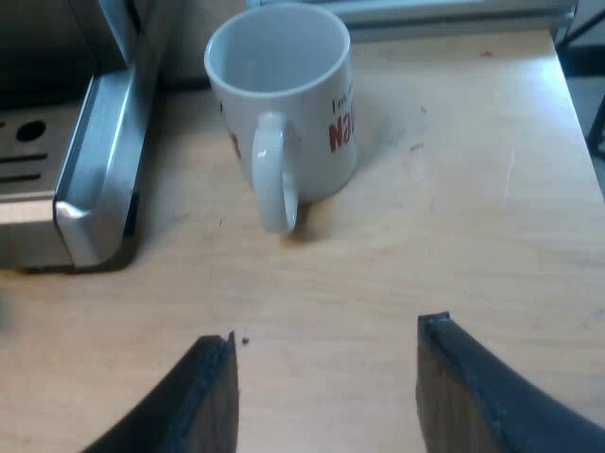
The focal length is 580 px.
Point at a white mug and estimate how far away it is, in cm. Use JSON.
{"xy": [284, 104], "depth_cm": 29.8}
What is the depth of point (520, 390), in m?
0.088
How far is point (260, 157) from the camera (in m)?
0.295
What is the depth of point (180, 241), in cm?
36.8
